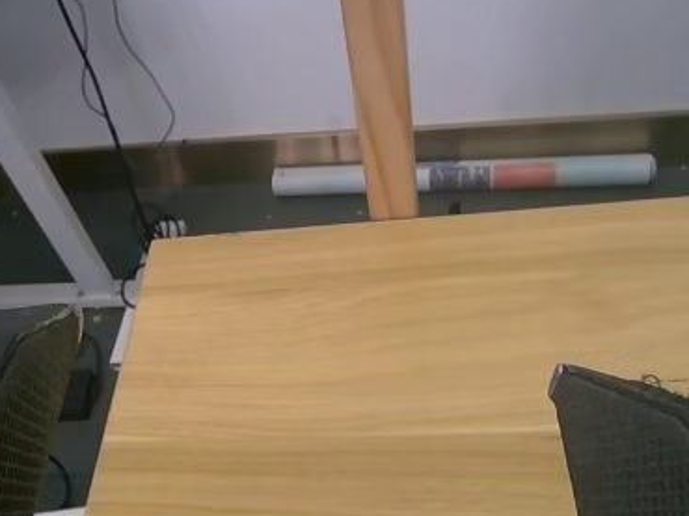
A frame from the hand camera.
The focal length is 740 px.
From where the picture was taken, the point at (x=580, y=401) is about 100 millimeters away.
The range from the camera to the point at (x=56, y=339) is 88 millimeters.
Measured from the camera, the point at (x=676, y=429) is 78 millimeters away.
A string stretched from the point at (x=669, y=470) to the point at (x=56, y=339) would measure 71 millimeters.
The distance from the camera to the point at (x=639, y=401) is 87 millimeters.
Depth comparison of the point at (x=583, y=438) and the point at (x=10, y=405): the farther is the point at (x=583, y=438).
